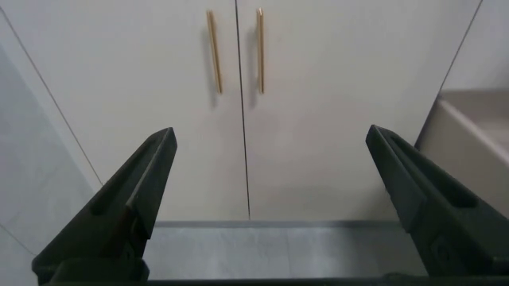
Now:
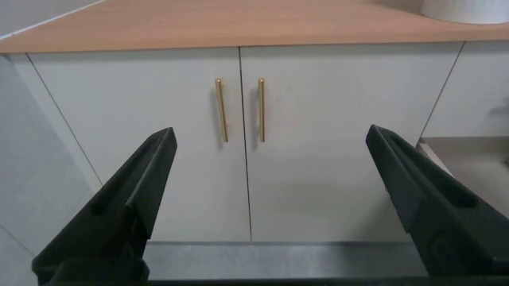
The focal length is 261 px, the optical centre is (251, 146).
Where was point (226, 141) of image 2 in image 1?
[220, 94]
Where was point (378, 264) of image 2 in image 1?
[388, 245]
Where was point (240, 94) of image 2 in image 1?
[236, 34]
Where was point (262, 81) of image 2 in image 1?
[260, 15]
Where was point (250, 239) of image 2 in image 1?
[248, 217]
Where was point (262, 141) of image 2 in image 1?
[261, 94]
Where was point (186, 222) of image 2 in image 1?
[178, 198]
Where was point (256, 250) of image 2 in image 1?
[255, 232]
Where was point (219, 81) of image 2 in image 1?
[211, 15]
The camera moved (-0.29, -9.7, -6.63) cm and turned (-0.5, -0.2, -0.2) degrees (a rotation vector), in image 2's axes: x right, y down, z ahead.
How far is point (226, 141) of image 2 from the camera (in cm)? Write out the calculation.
Same point in image 1: (220, 94)
Lens distortion: small
With the camera's turn undone = (220, 94) rotated by (0.5, 0.2, 0.2) degrees = (221, 92)
Parallax in y = 92 - 141 = -49 px
Pixels from centre = 92 - 146 = -54 px
Depth = (focal length · move down - pixels from centre · move ahead) / parallax = (261 · (-9.7) - (-54) · (-6.63)) / (-49) = (-2531.7 - 358.02) / (-49) = -2889.72 / (-49) = 59.0 cm
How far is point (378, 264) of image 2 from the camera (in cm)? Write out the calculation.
Same point in image 1: (388, 245)
Lens distortion: small
With the camera's turn undone = (388, 245) rotated by (0.5, 0.2, 0.2) degrees = (388, 243)
Parallax in y = 243 - 264 = -21 px
Pixels from centre = 243 - 146 = 97 px
Depth = (focal length · move down - pixels from centre · move ahead) / parallax = (261 · (-9.7) - 97 · (-6.63)) / (-21) = (-2531.7 - (-643.11)) / (-21) = -1888.59 / (-21) = 89.9 cm
